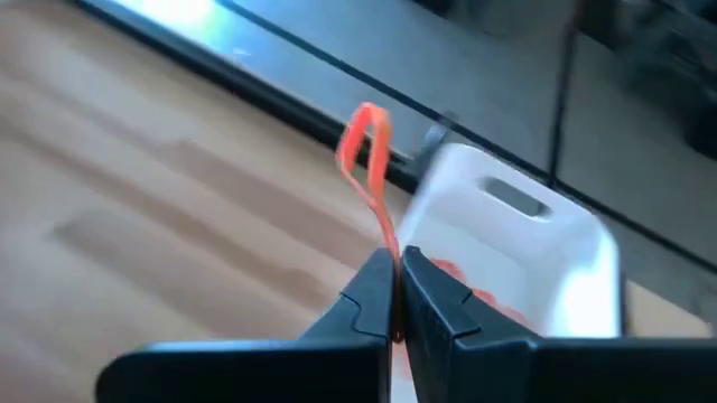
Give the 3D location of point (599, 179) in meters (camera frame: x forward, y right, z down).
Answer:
(1.965, 1.279, -0.120)

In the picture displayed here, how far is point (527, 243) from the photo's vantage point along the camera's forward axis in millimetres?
302

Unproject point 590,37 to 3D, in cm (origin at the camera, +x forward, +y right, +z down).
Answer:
(313.4, 196.7, -143.3)

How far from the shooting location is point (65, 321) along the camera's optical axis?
0.206 m

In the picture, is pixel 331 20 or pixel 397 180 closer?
pixel 397 180

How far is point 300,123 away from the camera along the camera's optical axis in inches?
13.17

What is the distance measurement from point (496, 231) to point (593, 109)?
8.499 ft

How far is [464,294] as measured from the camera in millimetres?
74

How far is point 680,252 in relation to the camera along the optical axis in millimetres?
1821

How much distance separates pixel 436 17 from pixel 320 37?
0.953 metres

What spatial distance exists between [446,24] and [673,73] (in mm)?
1919

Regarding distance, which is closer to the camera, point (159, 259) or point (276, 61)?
point (159, 259)

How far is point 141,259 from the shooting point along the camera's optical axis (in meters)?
0.237

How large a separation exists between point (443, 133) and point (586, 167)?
6.643ft

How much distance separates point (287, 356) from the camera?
0.034 meters

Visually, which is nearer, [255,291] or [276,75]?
[255,291]

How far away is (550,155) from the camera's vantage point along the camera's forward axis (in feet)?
6.404
